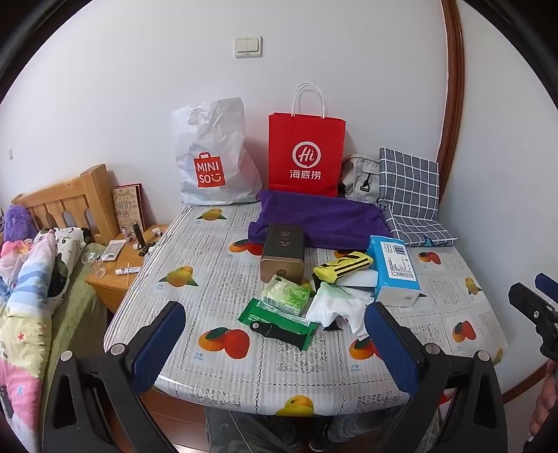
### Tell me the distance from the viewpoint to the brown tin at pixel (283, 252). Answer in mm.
397 millimeters

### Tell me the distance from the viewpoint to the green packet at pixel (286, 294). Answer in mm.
358 millimeters

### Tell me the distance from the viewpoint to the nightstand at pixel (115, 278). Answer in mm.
600 millimeters

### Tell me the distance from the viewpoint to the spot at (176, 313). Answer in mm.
96 millimeters

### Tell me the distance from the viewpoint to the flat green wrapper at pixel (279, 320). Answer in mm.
342 millimeters

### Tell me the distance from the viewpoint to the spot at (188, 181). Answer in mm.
588 millimeters

